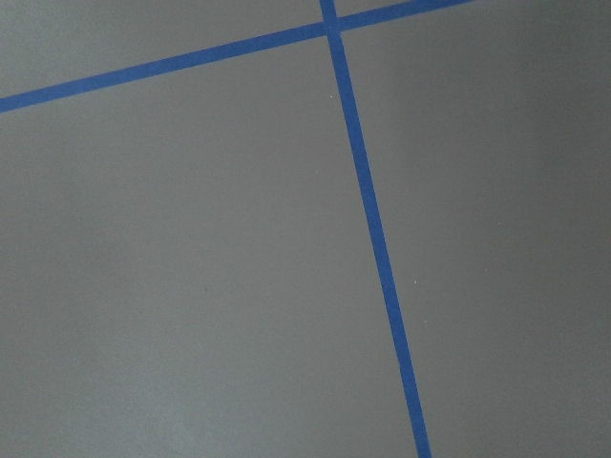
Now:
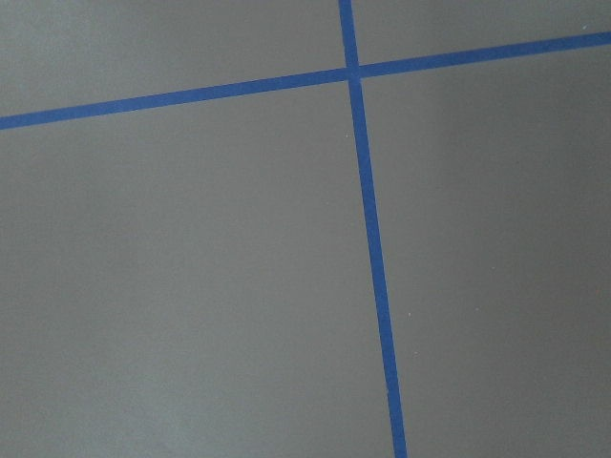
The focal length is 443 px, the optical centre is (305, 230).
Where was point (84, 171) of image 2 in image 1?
[48, 162]
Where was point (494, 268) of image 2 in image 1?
[500, 225]
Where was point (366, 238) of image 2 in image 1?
[362, 205]
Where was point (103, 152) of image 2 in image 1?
[67, 139]
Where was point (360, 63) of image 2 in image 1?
[338, 15]
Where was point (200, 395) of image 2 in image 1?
[201, 390]
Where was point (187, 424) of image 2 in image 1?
[191, 421]
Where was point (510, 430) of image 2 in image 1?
[530, 392]
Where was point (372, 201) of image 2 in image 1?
[365, 165]
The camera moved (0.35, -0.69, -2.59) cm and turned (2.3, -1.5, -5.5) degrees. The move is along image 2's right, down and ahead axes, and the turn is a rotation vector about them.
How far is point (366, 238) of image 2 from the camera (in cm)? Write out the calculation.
Same point in image 1: (362, 205)
Lens distortion: small
With the camera's turn undone = (362, 205) rotated by (-2.3, 1.5, 5.5) degrees = (375, 229)
Parallax in x = 375 − 366 = 9 px, too small to triangulate
Estimated depth ≈ 35.7 cm
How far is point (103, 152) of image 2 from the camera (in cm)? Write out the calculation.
Same point in image 1: (67, 139)
Lens distortion: small
With the camera's turn undone = (67, 139) rotated by (-2.3, 1.5, 5.5) degrees = (92, 137)
Parallax in y = 137 − 152 = -15 px
Pixels from centre = 137 − 230 = -93 px
Depth = (focal length × move down − pixels from centre × move ahead) / parallax = (443 × (-0.69) − (-93) × (-2.59)) / (-15) = (-305.67 − 240.87) / (-15) = -546.54 / (-15) = 36.4 cm
